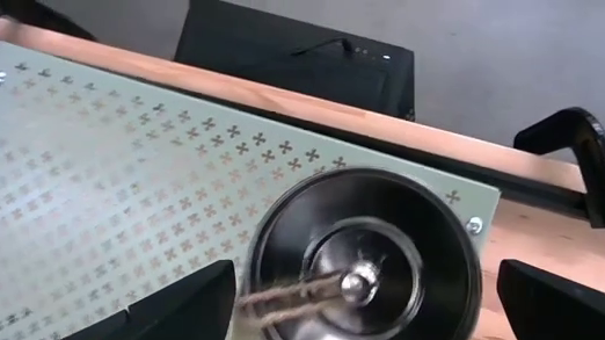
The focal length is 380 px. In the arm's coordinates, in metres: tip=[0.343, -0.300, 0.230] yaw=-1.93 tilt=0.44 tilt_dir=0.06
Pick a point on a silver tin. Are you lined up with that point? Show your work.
Silver tin: at (359, 284)
Where the gripper would land: (393, 256)
Gap right in the picture ≈ -0.015 m
Gap up in the picture ≈ -0.013 m
Picture right, in the arm's axes = (cos(yaw), sin(yaw)) = (cos(-1.93), sin(-1.93)) = (-0.352, -0.936)
Picture up, in the arm's axes = (-sin(yaw), cos(yaw)) = (0.936, -0.352)
Move = gap right · picture right + gap up · picture up = -0.015 · (-0.352, -0.936) + (-0.013) · (0.936, -0.352) = (-0.007, 0.019) m
Goal = tip + move = (0.343, -0.300) + (-0.007, 0.019) = (0.336, -0.281) m
Distance to move = √((-0.007)² + 0.019²) = 0.02025 m
Lined up (within 0.02 m)? 0.02025 ≥ 0.02, so no
